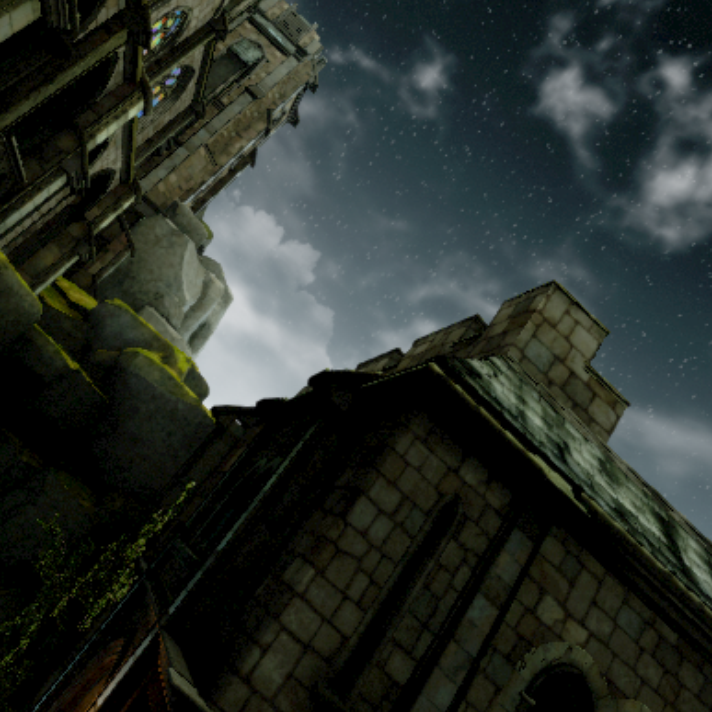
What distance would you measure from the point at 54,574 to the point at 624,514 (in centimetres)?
1392

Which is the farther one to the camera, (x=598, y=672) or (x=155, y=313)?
(x=155, y=313)

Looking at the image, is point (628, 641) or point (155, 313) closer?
point (628, 641)

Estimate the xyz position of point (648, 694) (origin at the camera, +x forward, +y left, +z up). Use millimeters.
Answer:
(7695, -3365, -3912)

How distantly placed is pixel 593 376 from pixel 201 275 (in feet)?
82.1

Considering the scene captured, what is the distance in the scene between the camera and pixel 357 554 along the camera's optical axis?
265 inches

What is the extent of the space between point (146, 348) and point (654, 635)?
57.0 ft

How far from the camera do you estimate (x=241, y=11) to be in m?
23.9

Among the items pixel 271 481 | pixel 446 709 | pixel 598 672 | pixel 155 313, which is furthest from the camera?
pixel 155 313

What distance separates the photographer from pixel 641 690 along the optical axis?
7.67m

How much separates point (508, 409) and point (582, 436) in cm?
197

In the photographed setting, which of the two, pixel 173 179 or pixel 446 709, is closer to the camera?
pixel 446 709

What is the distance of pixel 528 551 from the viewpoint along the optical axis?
747 cm

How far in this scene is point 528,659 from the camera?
7169mm

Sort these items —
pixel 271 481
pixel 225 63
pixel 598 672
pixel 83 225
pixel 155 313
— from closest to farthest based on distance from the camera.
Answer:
1. pixel 598 672
2. pixel 271 481
3. pixel 83 225
4. pixel 155 313
5. pixel 225 63

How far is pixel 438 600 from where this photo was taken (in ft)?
23.1

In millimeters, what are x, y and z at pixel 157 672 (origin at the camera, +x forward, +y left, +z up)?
(7320, 2445, -3805)

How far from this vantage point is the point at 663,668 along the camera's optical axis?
7840 millimetres

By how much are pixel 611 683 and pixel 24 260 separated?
18754mm

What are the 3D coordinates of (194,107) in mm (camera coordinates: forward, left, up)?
(27819, 8152, 12482)

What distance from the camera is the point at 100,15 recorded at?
11403 millimetres

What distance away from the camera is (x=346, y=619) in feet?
21.6

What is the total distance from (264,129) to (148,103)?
19.9 metres
